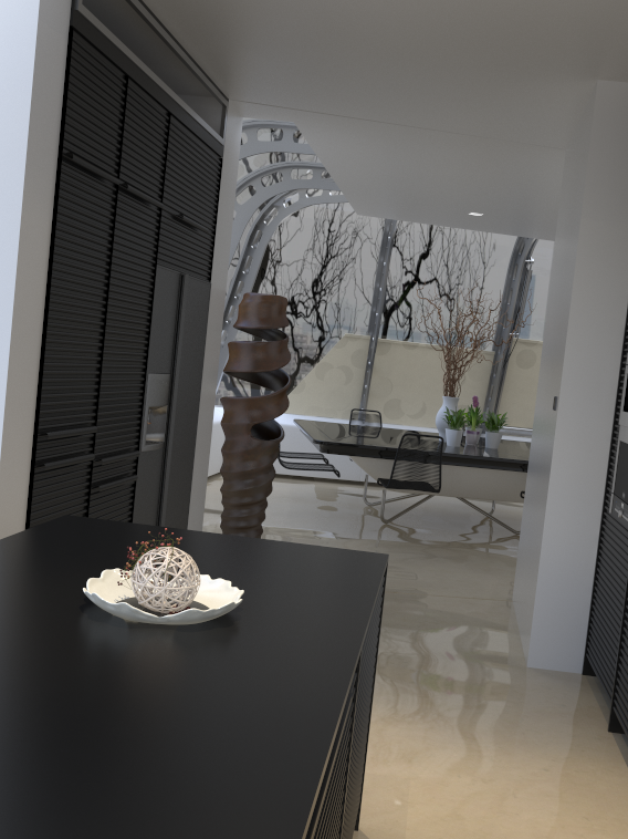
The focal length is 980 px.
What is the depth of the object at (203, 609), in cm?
208.7
